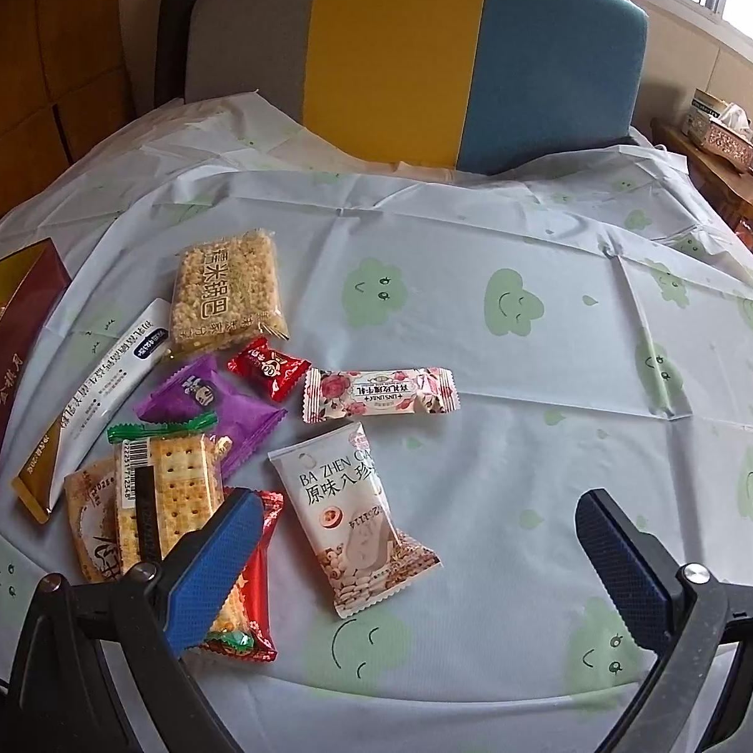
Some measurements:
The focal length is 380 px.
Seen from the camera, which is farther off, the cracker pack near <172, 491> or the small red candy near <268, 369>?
small red candy
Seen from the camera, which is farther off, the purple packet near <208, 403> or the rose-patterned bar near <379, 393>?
rose-patterned bar
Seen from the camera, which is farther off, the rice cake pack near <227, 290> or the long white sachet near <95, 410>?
rice cake pack
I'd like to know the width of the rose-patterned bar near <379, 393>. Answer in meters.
0.024
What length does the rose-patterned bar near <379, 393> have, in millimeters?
85
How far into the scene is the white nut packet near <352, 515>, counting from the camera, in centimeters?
16.2
